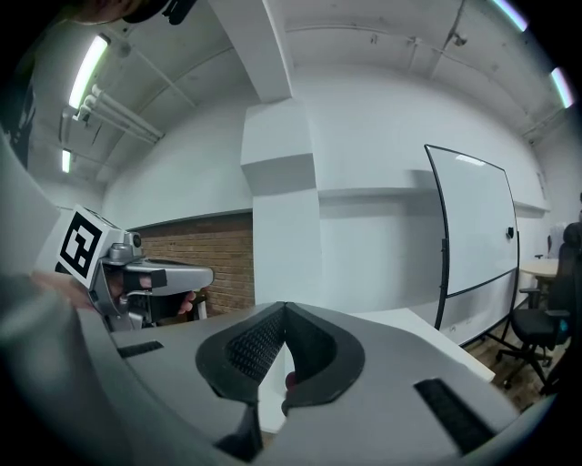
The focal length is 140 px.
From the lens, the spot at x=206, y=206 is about 101 cm away.
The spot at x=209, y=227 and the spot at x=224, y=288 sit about 56 cm from each other.
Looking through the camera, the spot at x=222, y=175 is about 100 cm away.
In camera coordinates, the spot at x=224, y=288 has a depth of 108 cm.
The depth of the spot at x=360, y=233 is 89 cm.
